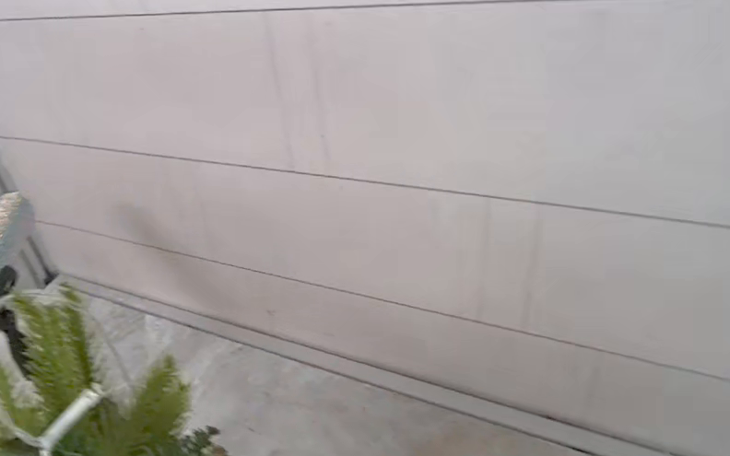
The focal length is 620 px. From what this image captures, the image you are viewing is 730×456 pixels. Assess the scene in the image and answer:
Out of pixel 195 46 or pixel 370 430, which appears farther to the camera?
pixel 370 430

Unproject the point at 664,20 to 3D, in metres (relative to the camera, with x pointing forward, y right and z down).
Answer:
(0.416, 0.155, -0.099)

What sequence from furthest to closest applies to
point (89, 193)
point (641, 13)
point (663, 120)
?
point (89, 193)
point (663, 120)
point (641, 13)

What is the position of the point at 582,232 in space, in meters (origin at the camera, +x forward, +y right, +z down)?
(0.507, 0.151, 0.010)

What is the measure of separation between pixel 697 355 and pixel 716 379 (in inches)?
0.94

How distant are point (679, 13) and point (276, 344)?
1.463ft

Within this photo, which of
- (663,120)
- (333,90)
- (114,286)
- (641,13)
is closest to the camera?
(641,13)

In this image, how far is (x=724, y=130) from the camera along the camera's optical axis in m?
0.436

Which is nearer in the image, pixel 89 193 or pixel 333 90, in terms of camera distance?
pixel 333 90

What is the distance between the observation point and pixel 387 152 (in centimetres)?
53.4

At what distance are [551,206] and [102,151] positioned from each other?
0.466 m

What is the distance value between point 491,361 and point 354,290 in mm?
144

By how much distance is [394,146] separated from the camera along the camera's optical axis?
0.528 m

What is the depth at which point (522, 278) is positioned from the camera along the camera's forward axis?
21.62 inches

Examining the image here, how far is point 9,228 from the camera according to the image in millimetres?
510

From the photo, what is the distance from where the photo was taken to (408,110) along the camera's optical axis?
50.5 centimetres

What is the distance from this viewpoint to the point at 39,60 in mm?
642

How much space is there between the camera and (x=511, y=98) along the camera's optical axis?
47.3cm

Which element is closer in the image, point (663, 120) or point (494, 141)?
point (663, 120)

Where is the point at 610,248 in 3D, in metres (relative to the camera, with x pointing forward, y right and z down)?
(0.505, 0.169, 0.020)

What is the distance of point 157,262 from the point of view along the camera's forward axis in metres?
0.753

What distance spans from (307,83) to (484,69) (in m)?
0.137

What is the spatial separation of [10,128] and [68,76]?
16.7 centimetres
